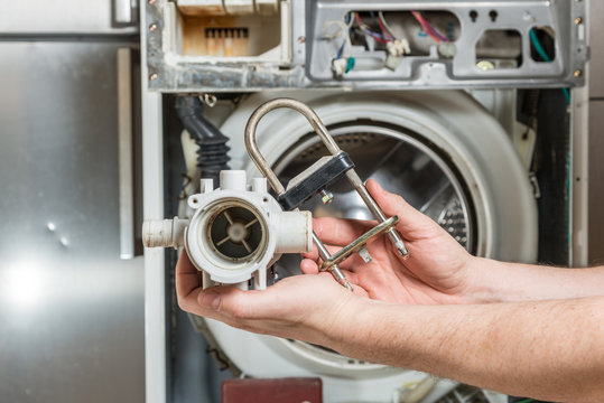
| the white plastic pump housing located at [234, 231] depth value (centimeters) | 80.0 |
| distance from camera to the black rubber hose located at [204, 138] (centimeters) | 109.4 |
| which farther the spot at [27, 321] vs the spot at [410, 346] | spot at [27, 321] |
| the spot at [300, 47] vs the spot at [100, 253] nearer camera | spot at [300, 47] |
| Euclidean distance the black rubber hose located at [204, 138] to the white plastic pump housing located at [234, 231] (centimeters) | 32.2 |
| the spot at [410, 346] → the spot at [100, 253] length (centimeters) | 65.7 |
